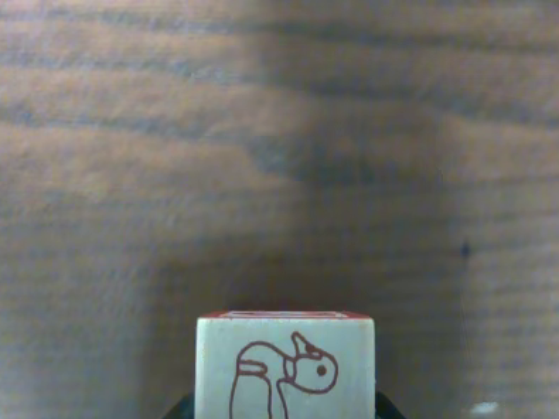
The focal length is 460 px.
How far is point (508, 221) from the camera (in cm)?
10.7
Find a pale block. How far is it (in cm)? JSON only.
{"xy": [286, 368], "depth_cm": 7.6}
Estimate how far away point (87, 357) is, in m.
0.11
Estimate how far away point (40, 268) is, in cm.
10.8
